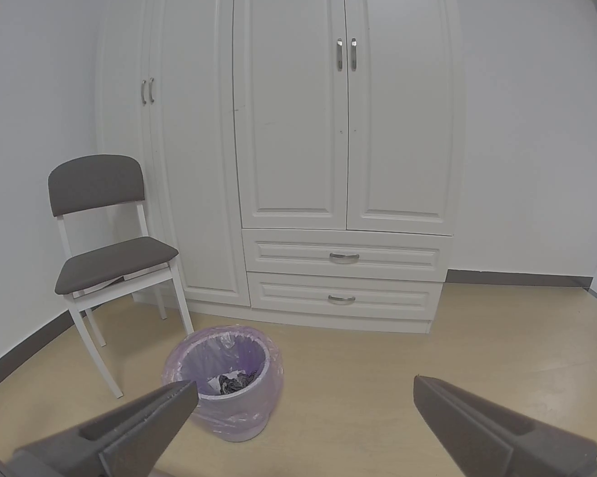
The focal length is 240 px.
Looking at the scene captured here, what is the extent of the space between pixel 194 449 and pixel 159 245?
654mm

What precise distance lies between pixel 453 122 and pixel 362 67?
344mm

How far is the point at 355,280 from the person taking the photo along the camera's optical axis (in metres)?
0.88

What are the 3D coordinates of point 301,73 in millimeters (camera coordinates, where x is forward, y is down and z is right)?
(716, -558, 9)

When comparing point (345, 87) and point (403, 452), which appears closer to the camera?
point (403, 452)

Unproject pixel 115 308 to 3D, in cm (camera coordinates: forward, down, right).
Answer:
(112.1, 38.0, -107.3)

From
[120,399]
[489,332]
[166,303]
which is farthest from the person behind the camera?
[166,303]

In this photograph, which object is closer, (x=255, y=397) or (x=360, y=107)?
(x=255, y=397)

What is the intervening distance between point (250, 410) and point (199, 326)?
669mm

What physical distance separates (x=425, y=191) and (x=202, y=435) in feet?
3.38

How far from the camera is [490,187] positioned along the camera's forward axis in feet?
3.77

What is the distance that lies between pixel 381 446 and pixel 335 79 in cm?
109.9

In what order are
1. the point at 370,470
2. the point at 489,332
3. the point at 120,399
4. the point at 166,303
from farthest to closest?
1. the point at 166,303
2. the point at 489,332
3. the point at 120,399
4. the point at 370,470

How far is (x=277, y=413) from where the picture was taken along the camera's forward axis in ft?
1.92

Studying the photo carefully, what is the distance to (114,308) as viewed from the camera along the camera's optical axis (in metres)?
1.12

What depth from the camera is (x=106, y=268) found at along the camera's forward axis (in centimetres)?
57.0

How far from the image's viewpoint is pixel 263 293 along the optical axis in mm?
986

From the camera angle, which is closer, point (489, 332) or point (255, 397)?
point (255, 397)

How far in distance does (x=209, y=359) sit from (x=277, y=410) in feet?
0.86

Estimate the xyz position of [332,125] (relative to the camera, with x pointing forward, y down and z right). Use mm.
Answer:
(750, -377, 113)

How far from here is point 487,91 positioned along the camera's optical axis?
39.53 inches

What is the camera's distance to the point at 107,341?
2.764 feet

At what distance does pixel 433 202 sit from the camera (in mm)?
749
